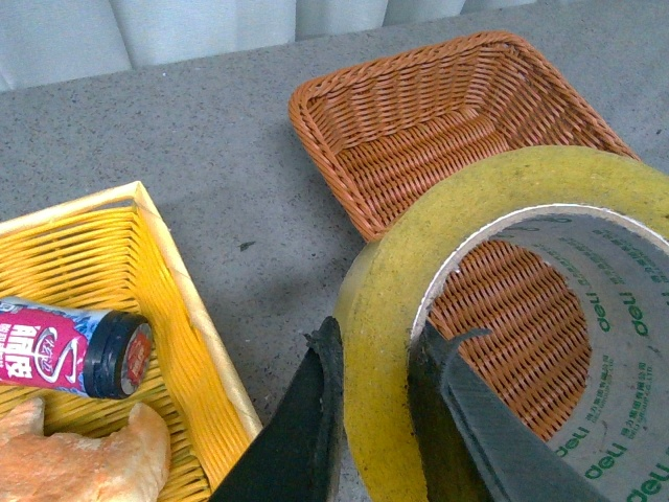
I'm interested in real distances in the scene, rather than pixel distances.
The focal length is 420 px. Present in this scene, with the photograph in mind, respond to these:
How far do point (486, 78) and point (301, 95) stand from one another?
197 millimetres

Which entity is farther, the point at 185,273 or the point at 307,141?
the point at 307,141

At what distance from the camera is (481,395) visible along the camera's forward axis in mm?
72

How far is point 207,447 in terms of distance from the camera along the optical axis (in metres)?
0.229

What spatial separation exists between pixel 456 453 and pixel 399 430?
0.080ft

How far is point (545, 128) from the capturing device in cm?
37.3

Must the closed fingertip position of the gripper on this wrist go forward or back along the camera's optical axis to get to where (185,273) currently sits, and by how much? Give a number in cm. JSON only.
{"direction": "forward", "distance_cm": 12.8}

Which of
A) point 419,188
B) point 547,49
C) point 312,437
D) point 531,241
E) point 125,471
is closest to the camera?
point 312,437

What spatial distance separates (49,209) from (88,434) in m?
0.130

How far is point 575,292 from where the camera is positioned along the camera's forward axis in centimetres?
14.4

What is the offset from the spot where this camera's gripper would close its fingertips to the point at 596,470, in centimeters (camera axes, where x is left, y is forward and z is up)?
(-6.6, 1.9, -4.4)

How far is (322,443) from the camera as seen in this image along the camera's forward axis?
0.063 meters

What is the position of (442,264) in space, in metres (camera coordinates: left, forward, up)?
(-0.025, 0.097, -0.002)

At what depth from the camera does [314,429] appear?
0.065 m

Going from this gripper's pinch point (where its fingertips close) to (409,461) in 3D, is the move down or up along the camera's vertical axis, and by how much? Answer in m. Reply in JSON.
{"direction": "down", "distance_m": 0.027}

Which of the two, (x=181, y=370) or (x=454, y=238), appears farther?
(x=181, y=370)

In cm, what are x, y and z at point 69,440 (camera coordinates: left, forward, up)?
(13.1, 20.5, -9.1)

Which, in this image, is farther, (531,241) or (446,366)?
(531,241)

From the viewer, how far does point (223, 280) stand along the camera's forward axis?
0.303m

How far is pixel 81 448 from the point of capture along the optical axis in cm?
20.1

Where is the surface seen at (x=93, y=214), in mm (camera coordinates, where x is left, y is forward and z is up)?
(143, 245, 25)

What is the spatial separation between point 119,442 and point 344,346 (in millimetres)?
175

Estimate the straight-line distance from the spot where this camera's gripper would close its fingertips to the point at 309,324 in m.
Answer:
0.200

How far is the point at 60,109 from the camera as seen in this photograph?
0.351 m

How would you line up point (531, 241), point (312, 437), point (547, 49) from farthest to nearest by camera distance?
point (547, 49), point (531, 241), point (312, 437)

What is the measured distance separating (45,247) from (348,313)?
22.7 cm

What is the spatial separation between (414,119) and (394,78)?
5.0 cm
